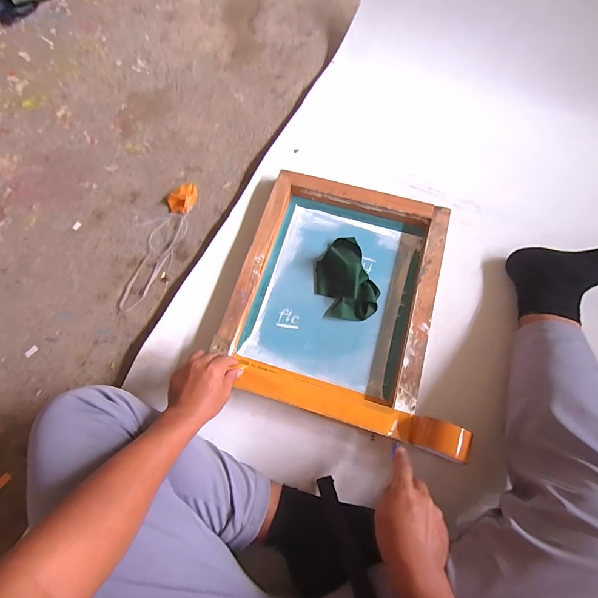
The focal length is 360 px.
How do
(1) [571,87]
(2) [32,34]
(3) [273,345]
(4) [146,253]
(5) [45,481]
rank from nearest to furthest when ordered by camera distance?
(5) [45,481], (3) [273,345], (4) [146,253], (1) [571,87], (2) [32,34]

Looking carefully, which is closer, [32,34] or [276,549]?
[276,549]

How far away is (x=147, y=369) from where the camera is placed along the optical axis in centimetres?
65.8

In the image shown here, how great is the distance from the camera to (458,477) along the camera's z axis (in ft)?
1.88

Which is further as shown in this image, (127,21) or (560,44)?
(127,21)

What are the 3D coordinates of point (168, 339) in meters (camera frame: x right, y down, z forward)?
(-0.251, 0.077, 0.681)

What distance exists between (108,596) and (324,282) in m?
0.56

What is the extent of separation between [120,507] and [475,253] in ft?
2.44

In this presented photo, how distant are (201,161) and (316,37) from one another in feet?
1.60

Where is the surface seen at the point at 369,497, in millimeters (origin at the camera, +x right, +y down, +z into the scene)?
(111, 317, 578)

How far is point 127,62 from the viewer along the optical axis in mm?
932

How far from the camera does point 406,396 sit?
0.62 meters

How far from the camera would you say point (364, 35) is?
925 mm

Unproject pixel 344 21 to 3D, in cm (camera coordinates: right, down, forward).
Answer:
(12.7, -77.4, 99.2)

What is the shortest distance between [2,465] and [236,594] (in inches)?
19.32

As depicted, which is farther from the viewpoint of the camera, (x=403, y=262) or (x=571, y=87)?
(x=571, y=87)

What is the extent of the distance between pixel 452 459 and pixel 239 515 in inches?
13.03

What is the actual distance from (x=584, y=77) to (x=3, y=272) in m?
1.34

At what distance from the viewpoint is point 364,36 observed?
36.50 inches

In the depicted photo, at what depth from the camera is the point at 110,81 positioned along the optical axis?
907mm

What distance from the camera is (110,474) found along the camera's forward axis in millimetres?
403

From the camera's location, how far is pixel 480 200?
2.633 feet

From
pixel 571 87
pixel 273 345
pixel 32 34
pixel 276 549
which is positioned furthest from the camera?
pixel 32 34
